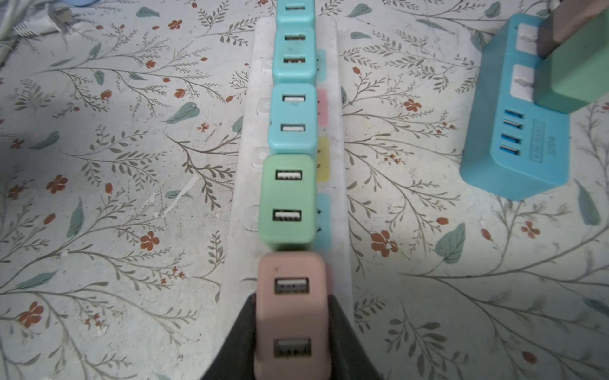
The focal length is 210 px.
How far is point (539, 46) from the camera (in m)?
0.177
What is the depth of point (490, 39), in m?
0.226
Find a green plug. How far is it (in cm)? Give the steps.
Location: (288, 190)
Edges: (259, 202), (315, 202)
Apparent span = 315 − 259 = 56 px
Actual span ≈ 2.3 cm
Depth = focal length × actual span ÷ apparent span = 210 × 2.3 ÷ 56 = 8.6 cm
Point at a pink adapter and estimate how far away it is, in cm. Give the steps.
Location: (292, 341)
Edges: (255, 315), (328, 315)
Apparent span = 328 − 255 = 73 px
Actual span ≈ 2.5 cm
Depth = focal length × actual span ÷ apparent span = 210 × 2.5 ÷ 73 = 7.2 cm
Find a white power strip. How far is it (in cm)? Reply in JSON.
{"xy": [246, 248], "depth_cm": 12.9}
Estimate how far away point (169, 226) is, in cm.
17.0
